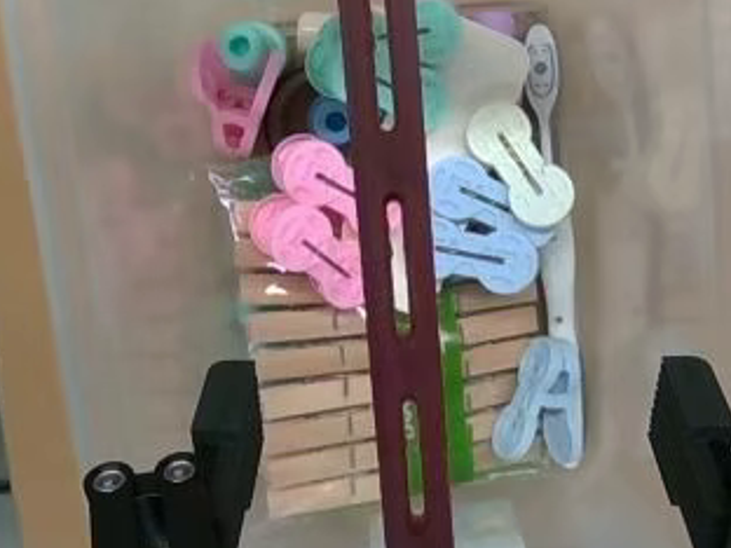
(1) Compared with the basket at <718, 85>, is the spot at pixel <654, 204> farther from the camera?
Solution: yes
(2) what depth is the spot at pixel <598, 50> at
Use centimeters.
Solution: 38.9
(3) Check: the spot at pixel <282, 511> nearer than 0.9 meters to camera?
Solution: yes
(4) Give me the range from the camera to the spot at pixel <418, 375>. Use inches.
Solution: 8.9
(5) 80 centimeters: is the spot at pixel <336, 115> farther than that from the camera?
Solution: no
